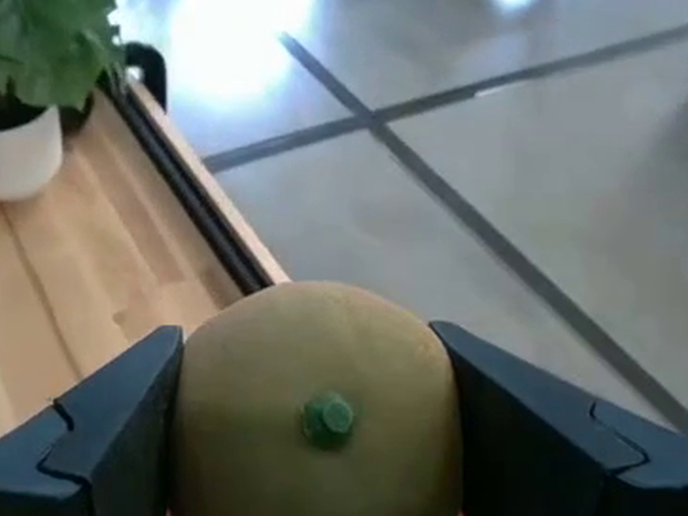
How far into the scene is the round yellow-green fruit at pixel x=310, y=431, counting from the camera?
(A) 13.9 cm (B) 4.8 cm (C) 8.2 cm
(C) 8.2 cm
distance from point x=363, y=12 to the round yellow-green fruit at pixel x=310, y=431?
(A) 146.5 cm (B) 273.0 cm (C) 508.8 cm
(B) 273.0 cm
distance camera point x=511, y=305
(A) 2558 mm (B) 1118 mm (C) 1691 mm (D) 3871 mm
(C) 1691 mm
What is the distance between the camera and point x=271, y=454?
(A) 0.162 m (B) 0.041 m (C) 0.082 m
(C) 0.082 m
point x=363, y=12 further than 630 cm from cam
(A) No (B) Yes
(A) No
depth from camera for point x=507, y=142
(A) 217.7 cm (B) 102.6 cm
(A) 217.7 cm
